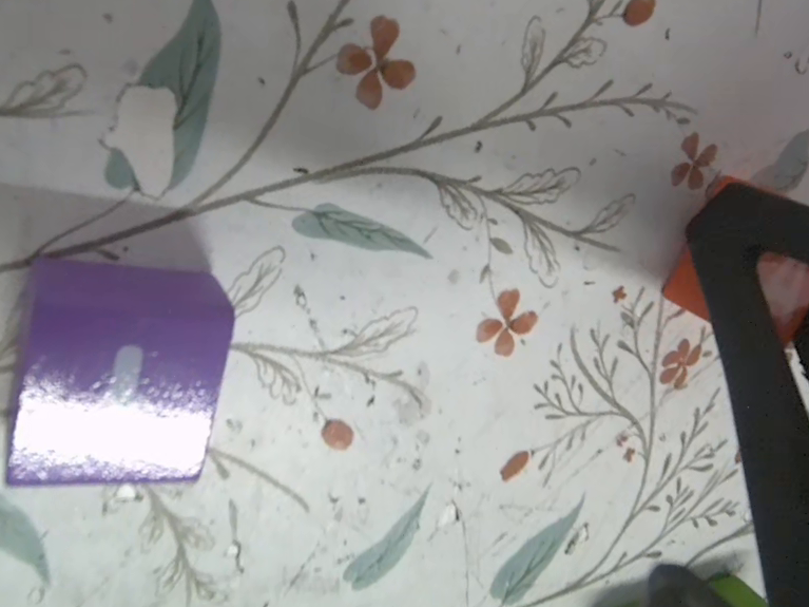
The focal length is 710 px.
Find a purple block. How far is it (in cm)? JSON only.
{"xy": [127, 328], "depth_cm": 10.3}
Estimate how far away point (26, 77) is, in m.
0.10
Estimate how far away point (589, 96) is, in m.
0.14
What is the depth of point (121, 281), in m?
0.11
